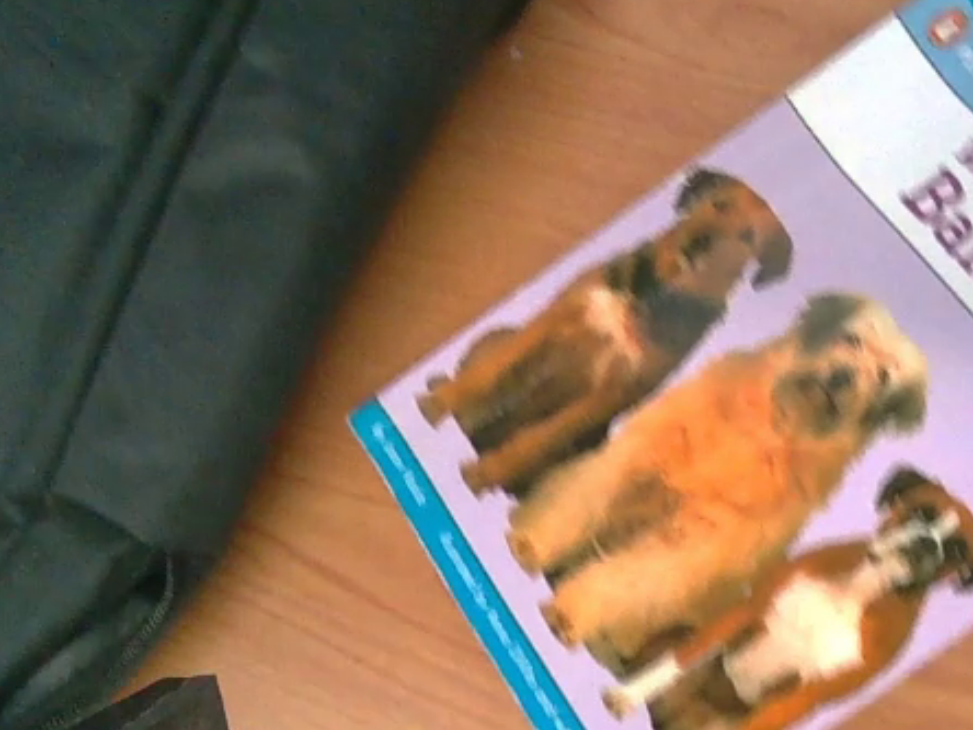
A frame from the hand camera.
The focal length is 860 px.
Question: Does the gripper overshoot the book with its fingertips when it advances 30 cm in its pointing direction? Answer yes or no.
Answer: Yes.

Question: Answer right or left: where is the zip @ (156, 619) relative to the book in the photo?
Answer: Left.

Question: I need the bag @ (176, 115) at the book. Do I move it left or right in the picture?
Answer: Right.

